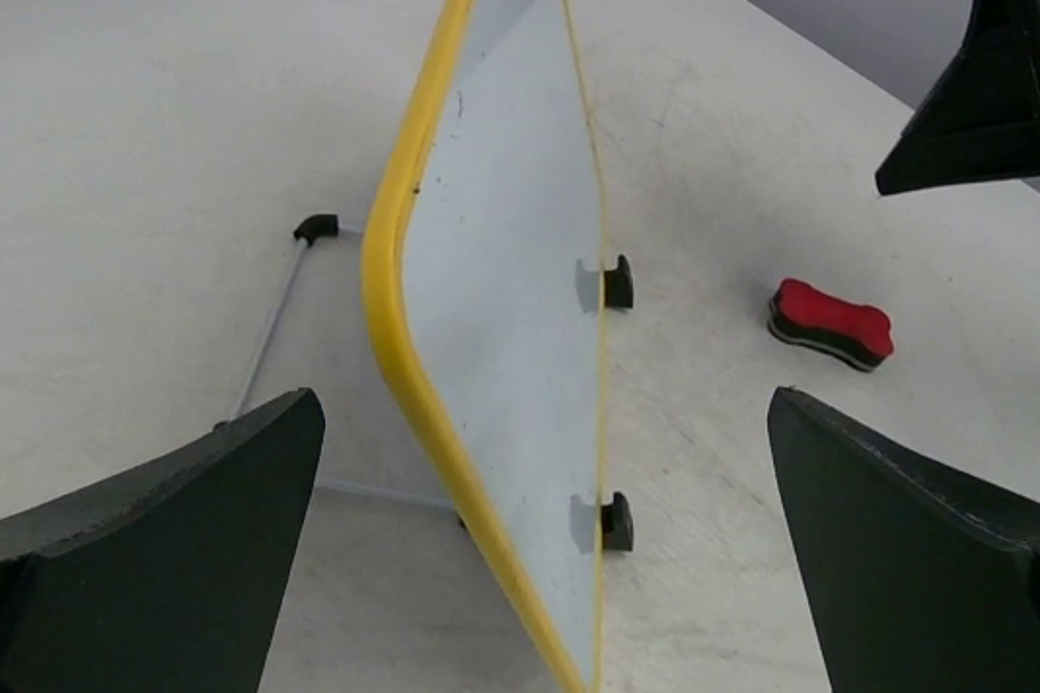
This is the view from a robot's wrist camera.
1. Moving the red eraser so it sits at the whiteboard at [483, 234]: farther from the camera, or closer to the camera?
closer
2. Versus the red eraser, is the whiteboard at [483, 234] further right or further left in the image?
left
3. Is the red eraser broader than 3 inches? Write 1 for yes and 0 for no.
0
